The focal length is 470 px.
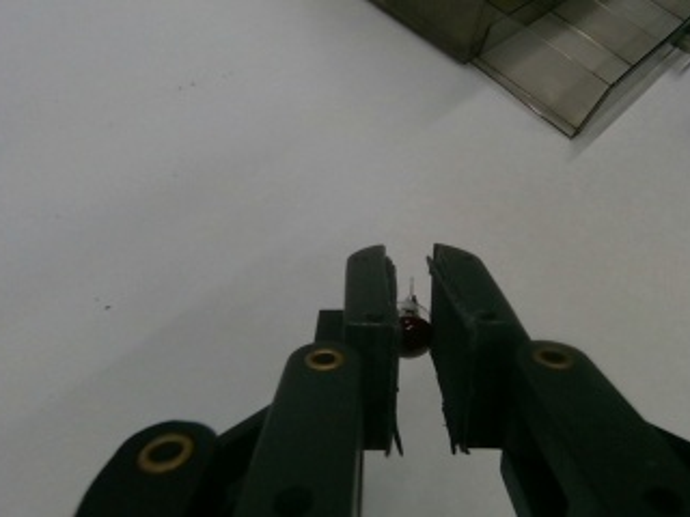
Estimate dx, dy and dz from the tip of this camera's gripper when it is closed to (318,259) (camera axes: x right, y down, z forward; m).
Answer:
(-0.023, -0.007, 0.061)

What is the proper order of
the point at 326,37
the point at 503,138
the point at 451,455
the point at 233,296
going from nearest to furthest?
the point at 451,455
the point at 233,296
the point at 503,138
the point at 326,37

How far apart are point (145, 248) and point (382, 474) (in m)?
0.112

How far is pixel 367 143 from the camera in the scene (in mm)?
206

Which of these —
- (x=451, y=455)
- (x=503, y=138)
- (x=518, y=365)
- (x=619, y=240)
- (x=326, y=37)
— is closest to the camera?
(x=518, y=365)

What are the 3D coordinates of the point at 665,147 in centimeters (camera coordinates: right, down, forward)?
(15.6, -5.4, 22.2)

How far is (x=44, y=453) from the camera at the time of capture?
13.5cm

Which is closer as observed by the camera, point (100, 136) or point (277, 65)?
point (100, 136)

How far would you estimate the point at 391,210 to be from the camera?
0.188 metres

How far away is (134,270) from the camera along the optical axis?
0.166 meters

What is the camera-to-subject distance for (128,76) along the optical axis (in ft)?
0.704

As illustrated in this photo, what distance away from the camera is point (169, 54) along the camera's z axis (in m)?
0.224

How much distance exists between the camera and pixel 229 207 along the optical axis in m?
0.183

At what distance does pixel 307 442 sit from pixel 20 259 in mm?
155

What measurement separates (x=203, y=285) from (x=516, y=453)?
0.402ft

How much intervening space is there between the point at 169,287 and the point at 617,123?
0.220 meters

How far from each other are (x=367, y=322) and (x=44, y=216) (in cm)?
15.2

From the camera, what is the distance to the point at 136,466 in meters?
0.055

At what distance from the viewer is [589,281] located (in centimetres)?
17.9

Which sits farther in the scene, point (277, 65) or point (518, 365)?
point (277, 65)

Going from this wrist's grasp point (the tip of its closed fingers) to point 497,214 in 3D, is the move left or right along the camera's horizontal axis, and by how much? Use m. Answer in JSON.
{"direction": "right", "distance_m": 0.050}

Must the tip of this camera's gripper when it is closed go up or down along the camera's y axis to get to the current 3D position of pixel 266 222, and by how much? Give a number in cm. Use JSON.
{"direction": "up", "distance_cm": 2.1}

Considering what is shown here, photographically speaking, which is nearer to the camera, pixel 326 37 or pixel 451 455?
pixel 451 455

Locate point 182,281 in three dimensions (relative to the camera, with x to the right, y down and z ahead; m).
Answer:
(-0.057, 0.008, 0.165)

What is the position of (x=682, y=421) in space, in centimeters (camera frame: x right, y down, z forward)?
(11.4, 5.5, 15.3)

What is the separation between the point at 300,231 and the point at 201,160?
5.3 cm

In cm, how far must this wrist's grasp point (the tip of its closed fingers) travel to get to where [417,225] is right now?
7.7
